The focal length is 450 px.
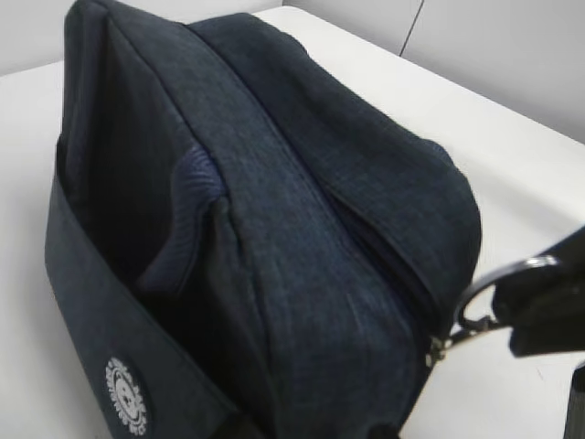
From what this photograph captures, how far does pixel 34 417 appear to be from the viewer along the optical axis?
212 mm

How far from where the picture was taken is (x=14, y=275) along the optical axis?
9.68 inches

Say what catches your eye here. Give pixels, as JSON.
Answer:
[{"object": "white round logo", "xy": [124, 396]}, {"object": "ring", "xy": [475, 303]}]

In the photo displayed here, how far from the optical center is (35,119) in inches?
12.56

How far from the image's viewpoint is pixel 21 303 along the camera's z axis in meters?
0.239

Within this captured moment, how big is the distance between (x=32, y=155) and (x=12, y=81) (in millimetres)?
78

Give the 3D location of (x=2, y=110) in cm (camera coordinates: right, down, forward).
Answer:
(-20.5, -6.8, 31.7)

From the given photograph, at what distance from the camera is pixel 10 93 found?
329mm

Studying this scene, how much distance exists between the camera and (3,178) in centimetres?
28.3

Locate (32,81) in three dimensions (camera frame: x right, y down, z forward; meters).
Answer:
(-0.197, -0.094, 0.340)

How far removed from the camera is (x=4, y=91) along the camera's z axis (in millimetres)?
329

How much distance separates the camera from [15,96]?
1.076 feet
